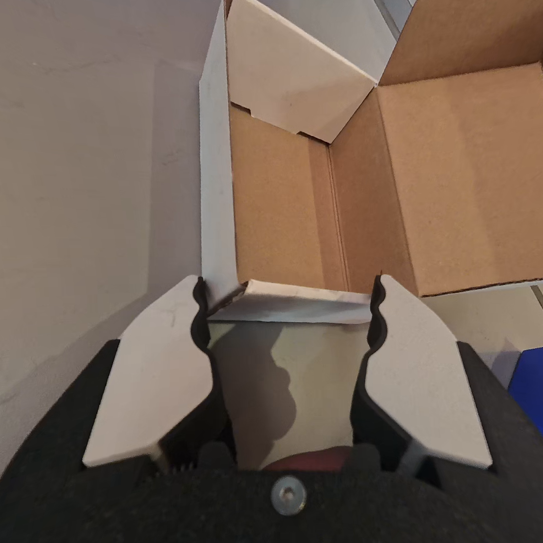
Prompt: What depth does the camera see the grey table at 61,177 at, in millimeters? Use a full sentence.
Response: The photo places the grey table at 61,177 at a depth of 139 millimetres.

Prompt: Say the depth of the open white mailer box at 215,161. Use millimeters. Use a full sentence.
Response: The open white mailer box at 215,161 has a depth from the camera of 148 millimetres.

Prompt: Which object has the greater depth, point 170,170 or point 420,410? Use a full sentence.
Response: Comparing how far point 170,170 and point 420,410 are from the camera, the farther is point 170,170.

Prompt: What distance is point 344,254 from the camera at, in millimeters? Use a full sentence.
Response: Point 344,254 appears at a camera distance of 204 millimetres.

Prompt: Roughly how far is the grey table at 61,177 from the open white mailer box at 215,161 in the actual scene, in millimeters? Use a full sentence.
Response: The segment joining the grey table at 61,177 and the open white mailer box at 215,161 has a length of 68 millimetres.

